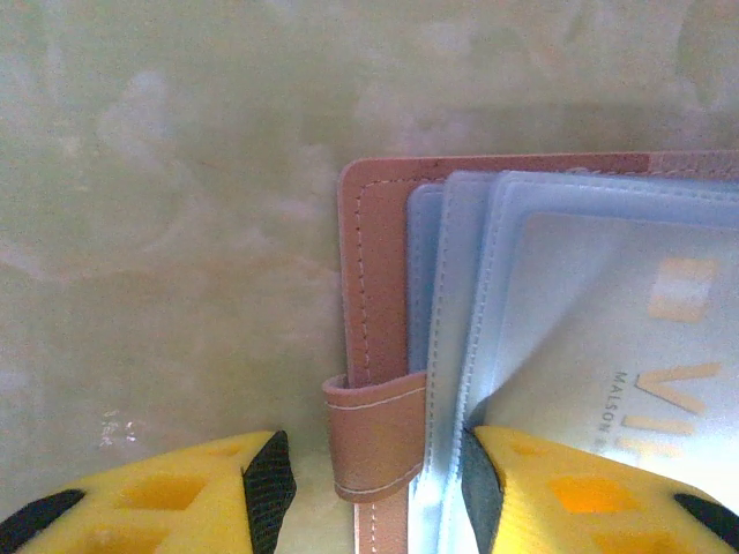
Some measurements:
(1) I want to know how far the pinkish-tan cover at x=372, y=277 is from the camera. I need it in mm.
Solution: 82
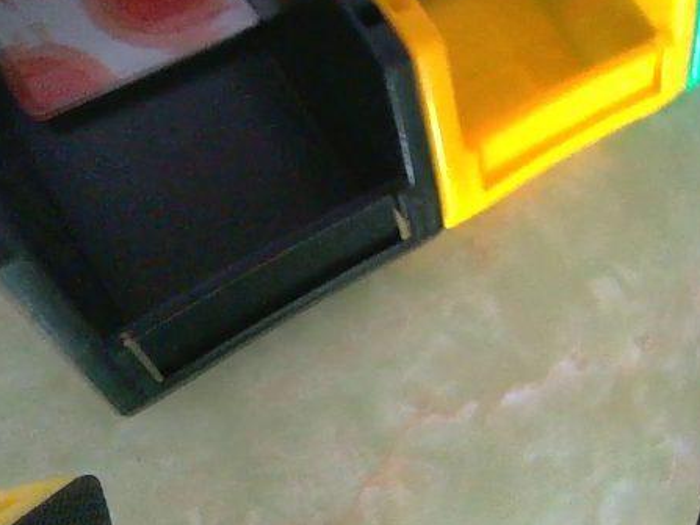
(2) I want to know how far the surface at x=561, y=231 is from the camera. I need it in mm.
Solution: 252
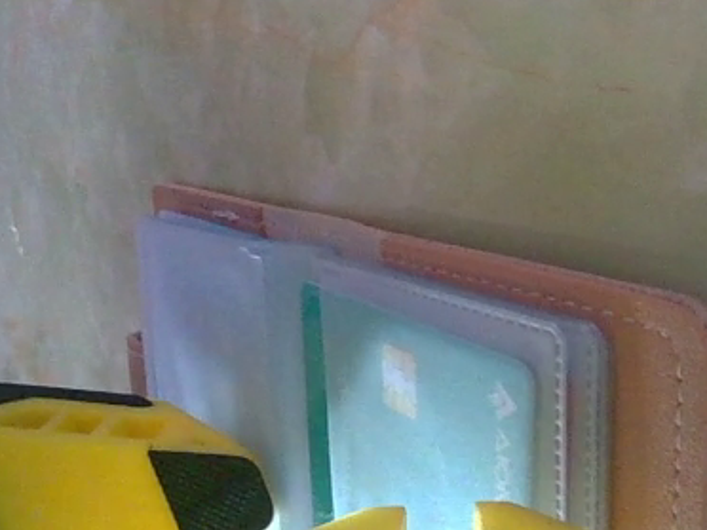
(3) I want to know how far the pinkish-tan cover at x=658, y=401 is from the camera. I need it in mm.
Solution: 86
